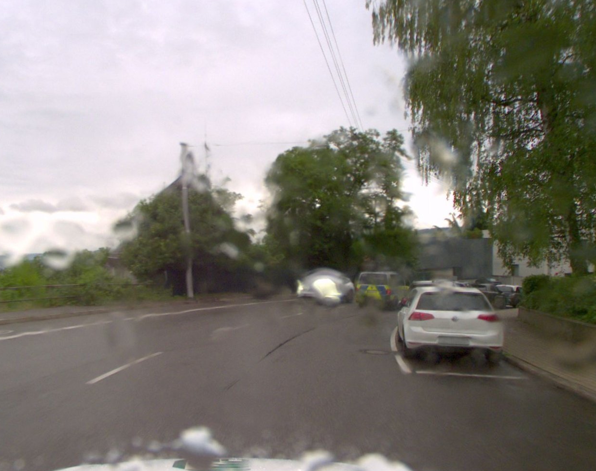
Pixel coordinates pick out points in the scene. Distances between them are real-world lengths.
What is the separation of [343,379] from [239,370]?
67.1 inches

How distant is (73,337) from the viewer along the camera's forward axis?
1044 centimetres

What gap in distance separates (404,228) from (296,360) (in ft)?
133

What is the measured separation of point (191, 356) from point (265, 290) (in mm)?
25268

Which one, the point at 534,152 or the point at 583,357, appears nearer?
the point at 583,357

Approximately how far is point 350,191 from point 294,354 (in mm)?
33935

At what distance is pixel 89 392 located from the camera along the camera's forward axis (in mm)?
5725

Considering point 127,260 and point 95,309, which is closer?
point 95,309

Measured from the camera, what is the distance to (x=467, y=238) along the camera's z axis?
59.2 m

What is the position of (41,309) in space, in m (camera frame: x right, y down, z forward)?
(-9.24, 2.55, 15.27)

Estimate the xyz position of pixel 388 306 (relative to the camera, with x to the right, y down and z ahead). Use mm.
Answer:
(4183, 3504, 24221)

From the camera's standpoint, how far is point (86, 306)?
56.8 feet

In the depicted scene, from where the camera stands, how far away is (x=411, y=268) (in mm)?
47836

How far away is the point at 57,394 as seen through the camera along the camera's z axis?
215 inches

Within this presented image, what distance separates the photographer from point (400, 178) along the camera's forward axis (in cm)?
4499

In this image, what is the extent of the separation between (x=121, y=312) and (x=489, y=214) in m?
14.1

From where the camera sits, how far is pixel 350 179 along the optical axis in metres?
43.9

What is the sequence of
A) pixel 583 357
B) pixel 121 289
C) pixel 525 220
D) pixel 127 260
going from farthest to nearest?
pixel 127 260 → pixel 121 289 → pixel 525 220 → pixel 583 357

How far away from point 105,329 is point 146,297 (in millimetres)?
10271

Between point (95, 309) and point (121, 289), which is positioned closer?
point (95, 309)

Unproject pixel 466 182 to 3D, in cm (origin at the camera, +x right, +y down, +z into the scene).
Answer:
(486, -153, 1576)

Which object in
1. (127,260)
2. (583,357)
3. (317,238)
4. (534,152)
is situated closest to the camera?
(583,357)

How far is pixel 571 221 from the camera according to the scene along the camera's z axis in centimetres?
1546
